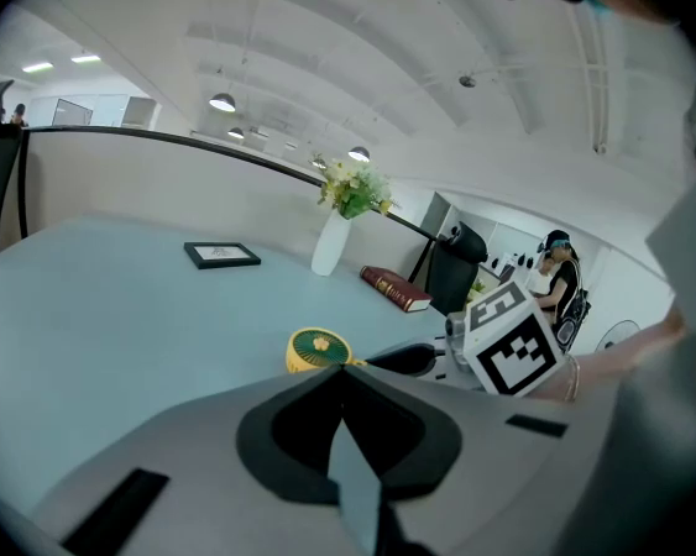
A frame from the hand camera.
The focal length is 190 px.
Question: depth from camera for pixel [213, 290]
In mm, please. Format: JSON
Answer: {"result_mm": 269}

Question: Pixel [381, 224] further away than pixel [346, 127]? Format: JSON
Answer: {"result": false}

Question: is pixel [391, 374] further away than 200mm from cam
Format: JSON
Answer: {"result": false}

